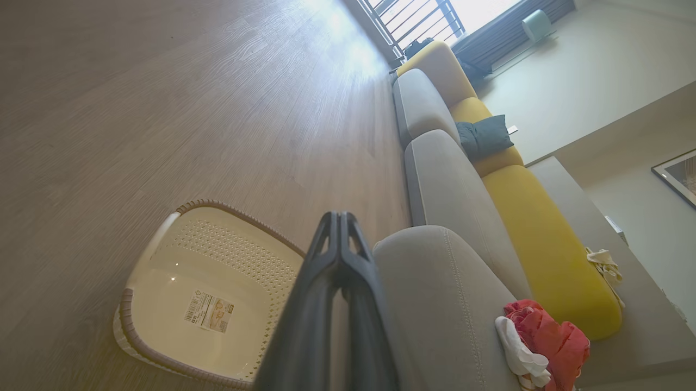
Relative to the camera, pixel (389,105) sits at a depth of 224 centimetres.
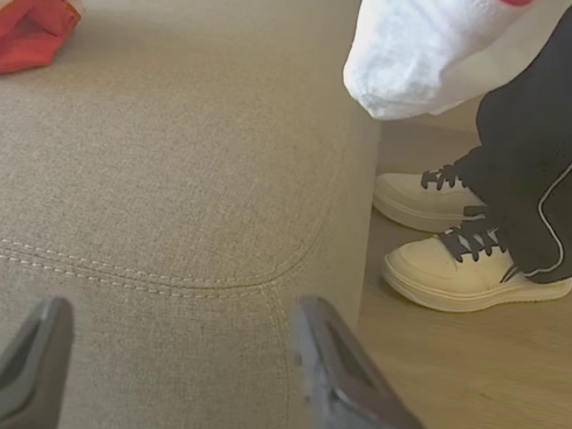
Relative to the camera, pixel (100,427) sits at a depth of 33 centimetres.
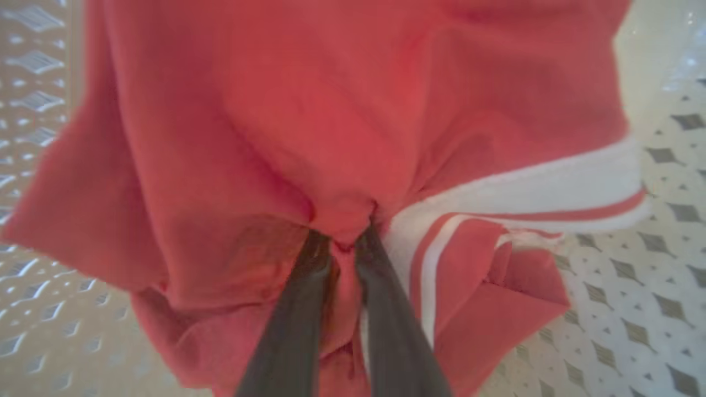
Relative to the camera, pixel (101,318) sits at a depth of 12 centimetres.
